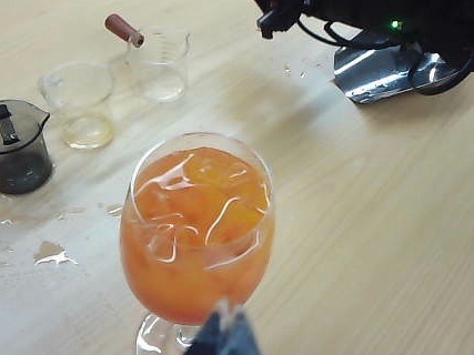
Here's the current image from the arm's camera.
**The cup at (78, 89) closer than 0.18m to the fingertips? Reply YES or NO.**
NO.

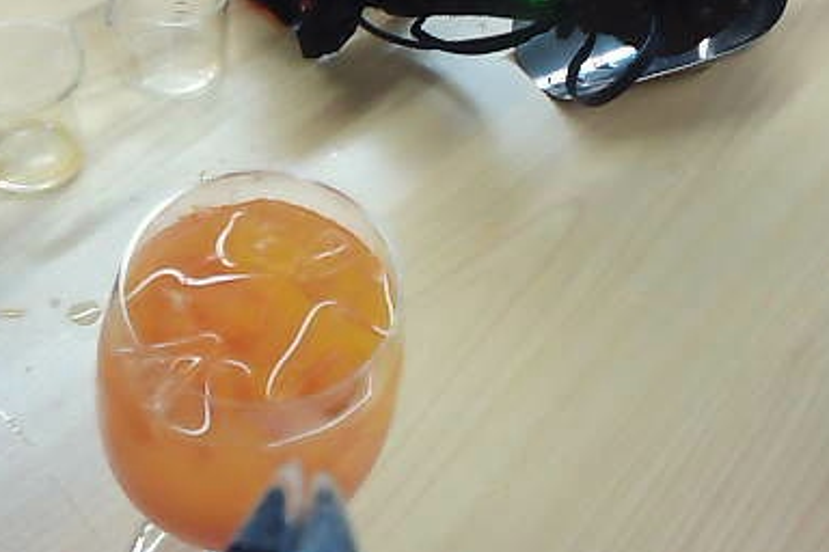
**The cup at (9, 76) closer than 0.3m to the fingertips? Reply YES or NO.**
NO.

